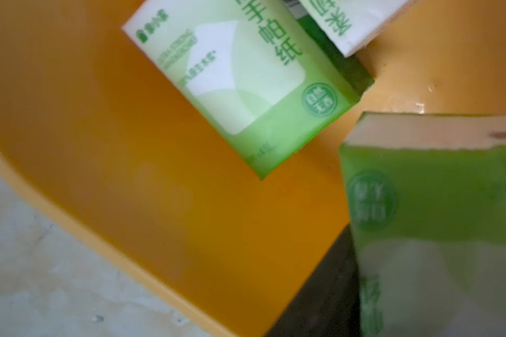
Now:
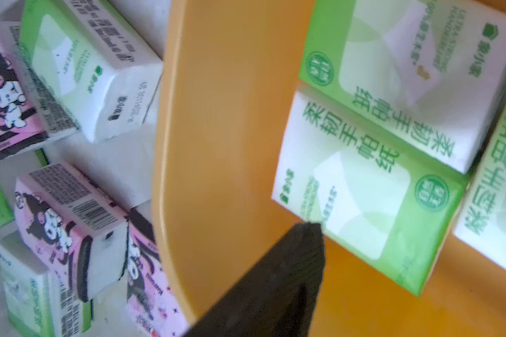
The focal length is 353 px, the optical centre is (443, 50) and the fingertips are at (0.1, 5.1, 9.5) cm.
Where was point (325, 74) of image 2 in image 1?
out of view
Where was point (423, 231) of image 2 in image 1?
[295, 128]
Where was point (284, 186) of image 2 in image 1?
[147, 24]
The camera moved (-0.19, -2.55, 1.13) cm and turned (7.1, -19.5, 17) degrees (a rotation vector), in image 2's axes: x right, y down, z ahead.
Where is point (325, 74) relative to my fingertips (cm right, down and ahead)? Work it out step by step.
In image 1: out of view, so can't triangulate
Estimated depth ≈ 12.9 cm
Right of the camera = (x − centre x) × depth / focal length = (325 − 443) × 12.9 / 353 = -4.3 cm
Down from the camera = (y − centre y) × depth / focal length = (74 − 50) × 12.9 / 353 = 0.9 cm
From the fingertips = (right, down, depth) − fingertips = (-4.3, 0.9, 12.9) − (0.1, 5.1, 9.5) = (-4.4, -4.2, 3.4) cm
Between the fingers? no
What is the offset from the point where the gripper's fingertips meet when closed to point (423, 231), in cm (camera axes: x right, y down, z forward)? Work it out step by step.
In image 1: (295, 128)
Lens distortion: small, but non-square pixels can throw off triangulation
Estimated depth ≈ 12.6 cm
Right of the camera ≈ -0.7 cm
Down from the camera ≈ 6.0 cm
From the fingertips = (right, down, depth) − fingertips = (-0.7, 6.0, 12.6) − (0.1, 5.1, 9.5) = (-0.8, 0.9, 3.1) cm
Between the fingers? no
